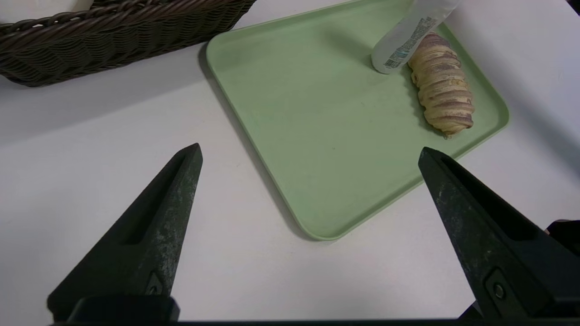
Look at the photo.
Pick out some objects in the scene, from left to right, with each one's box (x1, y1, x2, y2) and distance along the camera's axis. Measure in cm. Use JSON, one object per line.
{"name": "brown wicker basket", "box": [0, 0, 256, 86], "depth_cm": 23.2}
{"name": "green tray", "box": [207, 0, 508, 240], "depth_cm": 34.8}
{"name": "white bottle", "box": [372, 0, 462, 74], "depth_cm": 36.2}
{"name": "brown striped bread", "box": [408, 33, 474, 138], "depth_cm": 36.4}

